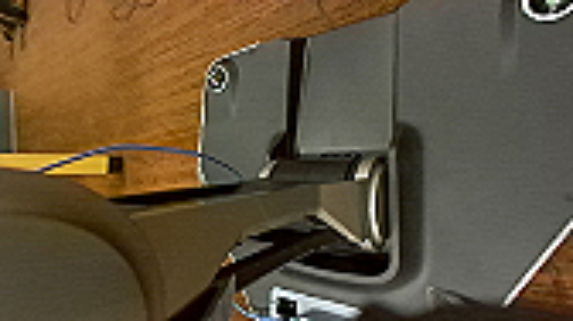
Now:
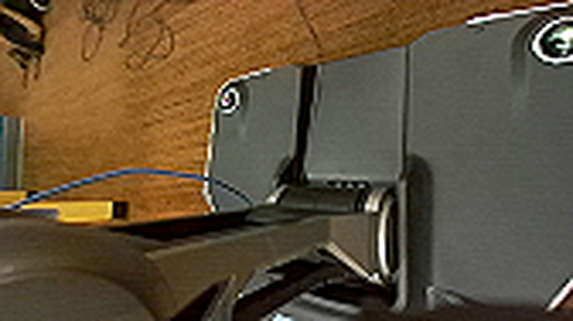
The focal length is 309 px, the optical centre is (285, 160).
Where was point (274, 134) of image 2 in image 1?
[265, 111]
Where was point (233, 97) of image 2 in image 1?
[223, 75]
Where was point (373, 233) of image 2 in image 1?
[363, 200]
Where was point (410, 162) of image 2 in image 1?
[400, 130]
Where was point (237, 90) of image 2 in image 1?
[226, 68]
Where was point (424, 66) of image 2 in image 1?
[413, 32]
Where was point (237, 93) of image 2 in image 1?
[226, 71]
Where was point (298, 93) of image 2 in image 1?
[287, 68]
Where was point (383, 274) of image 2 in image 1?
[376, 240]
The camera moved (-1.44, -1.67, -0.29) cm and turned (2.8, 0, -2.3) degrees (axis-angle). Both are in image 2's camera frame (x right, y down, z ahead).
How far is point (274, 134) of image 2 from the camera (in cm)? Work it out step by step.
Same point in image 1: (265, 111)
Lens distortion: small
Without the rotation = (265, 111) rotated by (-2.8, 0, 2.3) degrees = (267, 126)
Parallax in y = 126 - 134 = -8 px, too small to triangulate
Estimated depth ≈ 59.0 cm
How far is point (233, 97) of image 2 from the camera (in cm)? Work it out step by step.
Same point in image 1: (223, 75)
Lens distortion: small
Without the rotation = (223, 75) rotated by (-2.8, 0, 2.3) degrees = (227, 89)
Parallax in y = 89 - 97 = -8 px, too small to triangulate
Estimated depth ≈ 65.7 cm
